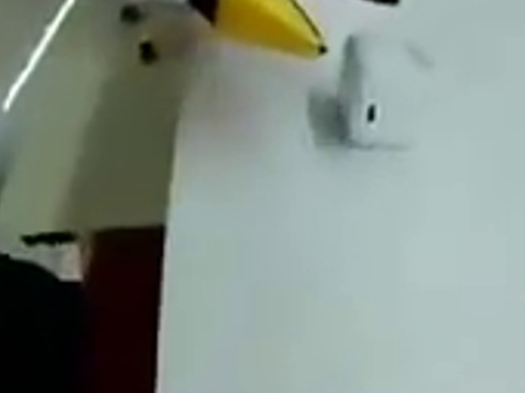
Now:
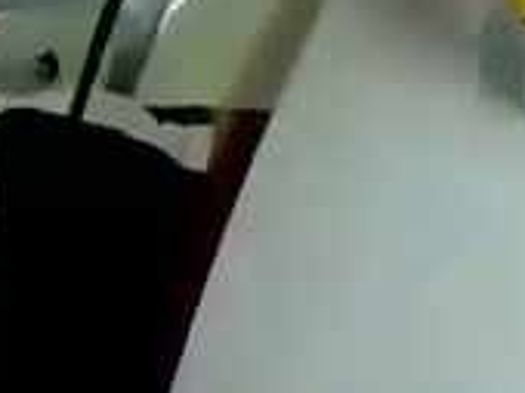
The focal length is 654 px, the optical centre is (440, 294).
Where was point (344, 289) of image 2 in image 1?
[258, 276]
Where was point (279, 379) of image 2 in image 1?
[230, 341]
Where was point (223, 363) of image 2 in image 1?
[185, 341]
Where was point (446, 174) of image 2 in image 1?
[308, 193]
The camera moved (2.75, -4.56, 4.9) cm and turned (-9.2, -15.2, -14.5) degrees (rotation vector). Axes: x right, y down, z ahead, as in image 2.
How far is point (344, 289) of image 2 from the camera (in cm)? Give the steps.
Match in image 1: (258, 276)
Lens distortion: small
Without the rotation = (258, 276) rotated by (9.2, 15.2, 14.5) degrees = (456, 150)
Shift in y = 150 - 289 = -139 px
Pixels from centre = 150 - 294 = -144 px
Depth = (focal length * move down - pixels from centre * move ahead) / shift = (654 * (-4.56) - (-144) * 4.9) / (-139) = (-2982.24 - (-705.6)) / (-139) = -2276.64 / (-139) = 16.4 cm
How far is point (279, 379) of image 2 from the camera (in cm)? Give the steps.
Match in image 1: (230, 341)
Lens distortion: too large to triangulate
Depth: about 14.6 cm
